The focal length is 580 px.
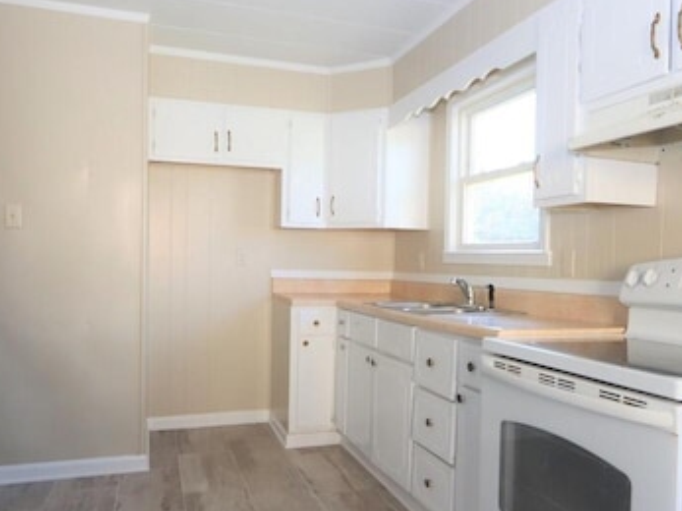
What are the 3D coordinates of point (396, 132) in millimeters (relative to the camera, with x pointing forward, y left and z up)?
(3608, -344, 744)

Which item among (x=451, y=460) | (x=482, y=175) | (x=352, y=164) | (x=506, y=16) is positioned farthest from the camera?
(x=352, y=164)

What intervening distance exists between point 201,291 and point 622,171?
8.93 feet

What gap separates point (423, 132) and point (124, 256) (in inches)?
73.7

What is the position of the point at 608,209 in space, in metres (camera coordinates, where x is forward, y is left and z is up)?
(2.08, -0.97, 0.16)

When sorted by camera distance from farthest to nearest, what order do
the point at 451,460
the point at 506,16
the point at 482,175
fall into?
the point at 482,175
the point at 506,16
the point at 451,460

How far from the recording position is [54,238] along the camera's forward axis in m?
2.98

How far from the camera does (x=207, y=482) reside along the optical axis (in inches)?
112

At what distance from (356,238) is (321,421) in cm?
128

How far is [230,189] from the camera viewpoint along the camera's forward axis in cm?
392

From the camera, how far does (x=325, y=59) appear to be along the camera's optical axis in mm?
3758

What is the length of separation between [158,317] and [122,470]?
104 cm

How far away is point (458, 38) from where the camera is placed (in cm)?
294

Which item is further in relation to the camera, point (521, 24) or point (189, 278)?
point (189, 278)

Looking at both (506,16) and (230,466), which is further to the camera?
(230,466)

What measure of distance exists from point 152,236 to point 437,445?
2368 millimetres

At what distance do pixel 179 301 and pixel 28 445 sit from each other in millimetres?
1214

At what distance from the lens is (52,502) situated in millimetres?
2631

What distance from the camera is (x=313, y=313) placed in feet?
11.2

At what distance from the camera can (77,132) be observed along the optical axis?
3011 millimetres

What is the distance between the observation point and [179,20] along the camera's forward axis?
3.22 m

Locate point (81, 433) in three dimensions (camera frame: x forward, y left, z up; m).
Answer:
(2.99, 1.32, -0.92)

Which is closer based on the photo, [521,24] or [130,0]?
[521,24]
